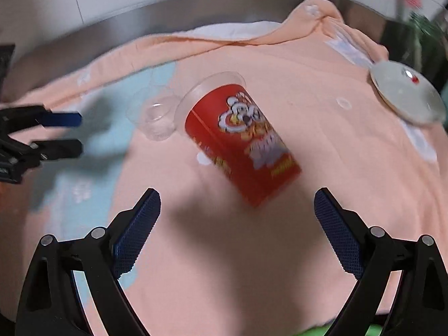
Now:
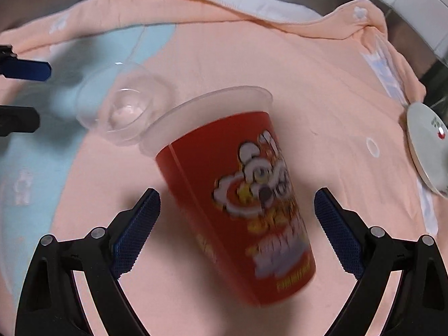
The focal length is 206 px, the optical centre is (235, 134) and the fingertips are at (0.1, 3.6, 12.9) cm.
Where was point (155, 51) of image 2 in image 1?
[166, 81]
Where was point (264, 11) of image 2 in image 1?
[235, 34]
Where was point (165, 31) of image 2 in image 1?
[169, 67]
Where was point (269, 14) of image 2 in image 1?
[240, 35]
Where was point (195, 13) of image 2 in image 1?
[187, 49]
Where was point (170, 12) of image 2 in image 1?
[169, 53]
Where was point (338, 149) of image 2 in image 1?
[315, 112]
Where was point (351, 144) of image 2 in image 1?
[325, 105]
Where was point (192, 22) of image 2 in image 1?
[187, 57]
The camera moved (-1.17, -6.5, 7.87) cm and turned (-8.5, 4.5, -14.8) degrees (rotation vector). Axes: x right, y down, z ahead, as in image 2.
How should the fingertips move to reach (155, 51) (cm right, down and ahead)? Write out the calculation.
Match in image 1: (166, 81)
Lens distortion: too large to triangulate
Depth by eye: about 22.1 cm
Right of the camera: about -9.7 cm
Down from the camera: about -10.0 cm
From the fingertips = (right, down, depth) - fingertips = (-9.7, -10.0, 22.1) - (0.1, 3.6, 12.9) = (-9.8, -13.6, 9.2) cm
Between the fingers? no
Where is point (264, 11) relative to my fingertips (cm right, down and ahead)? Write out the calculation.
Match in image 1: (235, 34)
Lens distortion: too large to triangulate
Depth by eye: about 26.3 cm
Right of the camera: about 4.2 cm
Down from the camera: about -18.1 cm
From the fingertips = (right, down, depth) - fingertips = (4.2, -18.1, 26.3) - (0.1, 3.6, 12.9) = (4.1, -21.7, 13.4) cm
Between the fingers? no
